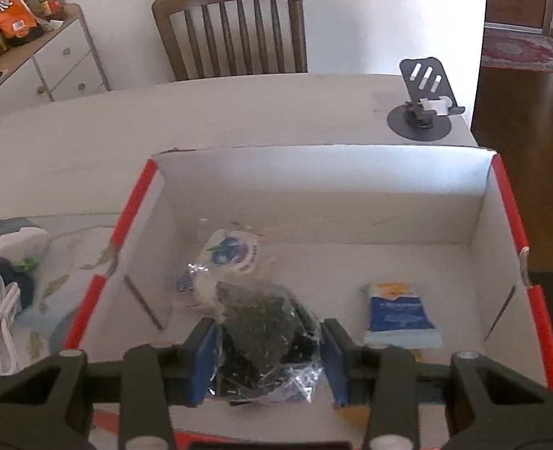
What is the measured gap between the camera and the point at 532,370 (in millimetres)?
189

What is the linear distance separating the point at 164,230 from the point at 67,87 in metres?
1.050

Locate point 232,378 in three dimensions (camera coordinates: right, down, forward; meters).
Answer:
(-0.014, 0.051, 0.129)

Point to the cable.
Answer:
(2, 324)

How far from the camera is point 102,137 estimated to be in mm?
573

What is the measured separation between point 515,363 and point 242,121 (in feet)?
1.437

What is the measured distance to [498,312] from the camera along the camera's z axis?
10.16 inches

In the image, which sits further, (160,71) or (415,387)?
(160,71)

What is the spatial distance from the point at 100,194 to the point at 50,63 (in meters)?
0.837

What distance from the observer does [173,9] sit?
3.576 feet

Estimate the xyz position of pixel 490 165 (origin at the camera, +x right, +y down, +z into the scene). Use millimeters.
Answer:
(162, -45, 281)

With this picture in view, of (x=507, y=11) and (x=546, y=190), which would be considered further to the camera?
(x=507, y=11)

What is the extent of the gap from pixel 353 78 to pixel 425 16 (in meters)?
0.726

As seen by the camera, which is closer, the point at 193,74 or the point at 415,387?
the point at 415,387

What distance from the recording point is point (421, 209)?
1.086 feet

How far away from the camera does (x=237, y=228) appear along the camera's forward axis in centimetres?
37.6

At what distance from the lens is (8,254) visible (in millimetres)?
357

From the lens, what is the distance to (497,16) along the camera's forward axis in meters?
2.345
